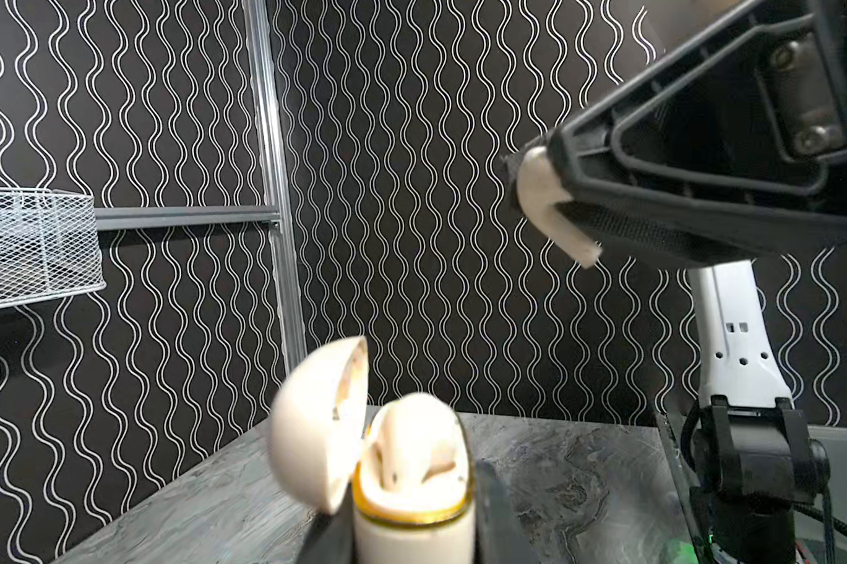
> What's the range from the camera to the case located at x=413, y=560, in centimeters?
6.3
